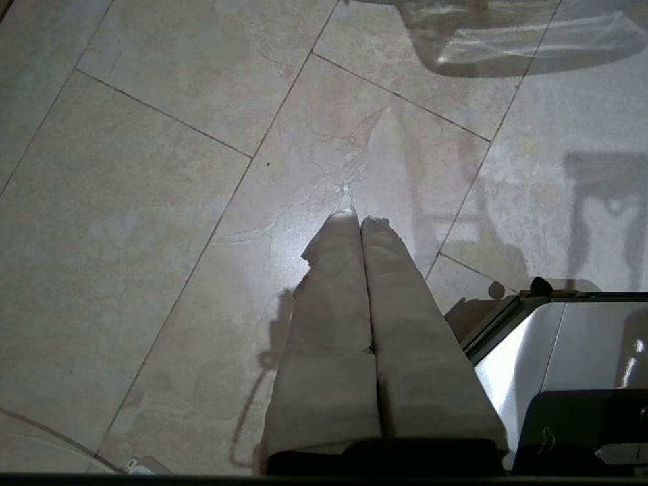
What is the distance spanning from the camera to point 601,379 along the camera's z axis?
0.43 meters

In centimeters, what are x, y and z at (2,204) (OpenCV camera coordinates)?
(-49.8, -6.0, 66.9)

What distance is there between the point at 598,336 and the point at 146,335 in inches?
23.11

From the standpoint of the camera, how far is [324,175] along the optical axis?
69.6cm

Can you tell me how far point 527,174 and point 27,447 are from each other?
2.863ft

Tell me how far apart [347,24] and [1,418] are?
81.1 cm

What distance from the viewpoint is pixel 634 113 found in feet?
2.38

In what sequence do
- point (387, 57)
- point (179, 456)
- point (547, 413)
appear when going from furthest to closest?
point (387, 57) → point (179, 456) → point (547, 413)

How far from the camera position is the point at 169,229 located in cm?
67.6

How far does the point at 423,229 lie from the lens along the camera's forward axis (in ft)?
2.28

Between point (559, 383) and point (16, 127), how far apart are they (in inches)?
32.30

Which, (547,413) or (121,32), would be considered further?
(121,32)

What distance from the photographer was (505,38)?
73.1 centimetres

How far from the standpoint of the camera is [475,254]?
69.3 cm

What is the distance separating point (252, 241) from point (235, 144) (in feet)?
0.51

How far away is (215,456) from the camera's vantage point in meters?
0.65

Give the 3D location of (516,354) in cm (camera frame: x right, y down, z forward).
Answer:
(18.8, 10.8, 43.2)

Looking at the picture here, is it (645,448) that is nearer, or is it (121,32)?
(645,448)

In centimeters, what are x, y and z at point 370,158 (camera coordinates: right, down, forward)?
(7.2, -13.4, 70.2)

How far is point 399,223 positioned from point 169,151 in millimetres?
379

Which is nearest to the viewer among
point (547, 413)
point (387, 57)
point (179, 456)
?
point (547, 413)

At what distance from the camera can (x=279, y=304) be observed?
0.67m

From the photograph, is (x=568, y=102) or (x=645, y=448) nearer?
(x=645, y=448)
